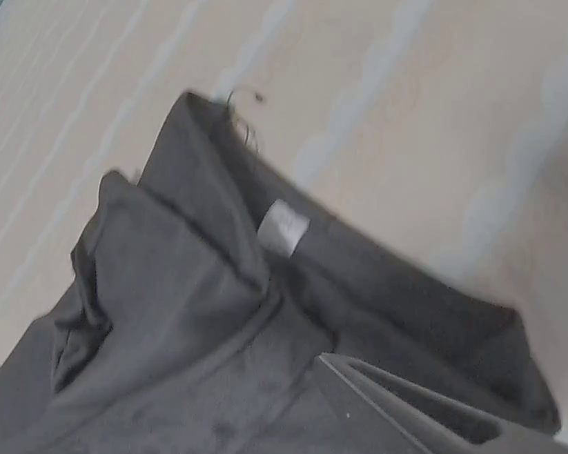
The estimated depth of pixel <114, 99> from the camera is 10.3 inches.
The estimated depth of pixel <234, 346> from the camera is 5.9 inches.
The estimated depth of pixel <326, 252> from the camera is 6.3 inches.
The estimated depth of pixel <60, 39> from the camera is 14.2 inches.
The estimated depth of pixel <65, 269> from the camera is 9.7 inches.
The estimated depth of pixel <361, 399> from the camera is 3.2 inches.
